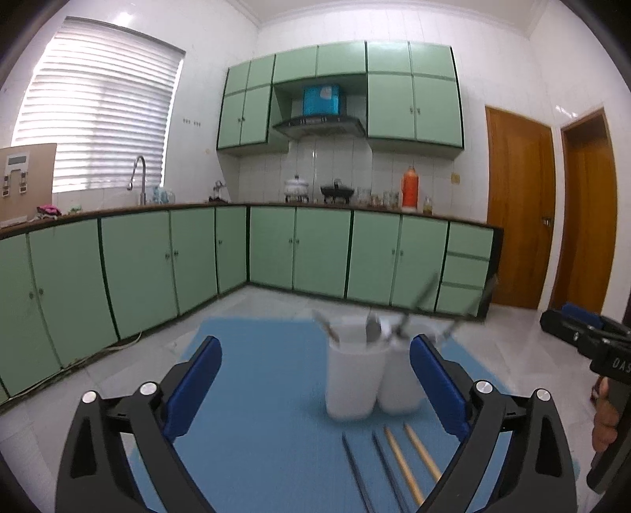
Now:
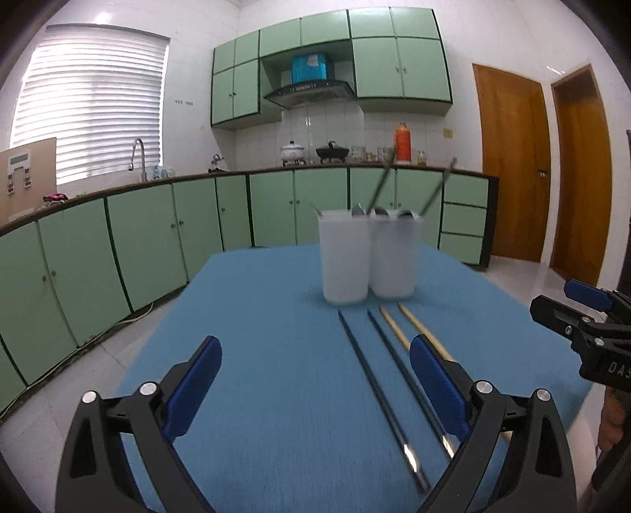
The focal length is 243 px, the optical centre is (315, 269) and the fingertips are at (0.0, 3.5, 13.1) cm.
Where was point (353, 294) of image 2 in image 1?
[358, 408]
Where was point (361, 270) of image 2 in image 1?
[370, 388]
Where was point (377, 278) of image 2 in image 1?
[384, 389]
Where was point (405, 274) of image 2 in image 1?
[414, 386]
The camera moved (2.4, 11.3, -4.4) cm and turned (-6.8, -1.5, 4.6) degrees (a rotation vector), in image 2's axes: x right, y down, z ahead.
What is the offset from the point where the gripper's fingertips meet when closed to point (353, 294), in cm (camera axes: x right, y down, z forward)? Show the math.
Same point in image 1: (358, 408)
Lens distortion: too large to triangulate
Depth by eye ≈ 33.9 cm
Right of the camera ≈ 5.3 cm
Down from the camera ≈ 3.7 cm
Offset = (right, down, depth) − fingertips = (5.3, 3.7, 33.9) − (0.0, 3.5, 13.1) = (5.3, 0.2, 20.8) cm
Between the fingers? no
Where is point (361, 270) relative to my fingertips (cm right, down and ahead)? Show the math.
Same point in image 1: (370, 388)
Lens distortion: too large to triangulate
Depth by eye ≈ 32.8 cm
Right of the camera = (x − centre x) × depth ÷ focal length = (361 − 315) × 32.8 ÷ 243 = 6.2 cm
Down from the camera = (y − centre y) × depth ÷ focal length = (270 − 269) × 32.8 ÷ 243 = 0.1 cm
Offset = (right, down, depth) − fingertips = (6.2, 0.1, 32.8) − (0.0, 3.5, 13.1) = (6.2, -3.4, 19.7) cm
Between the fingers? no
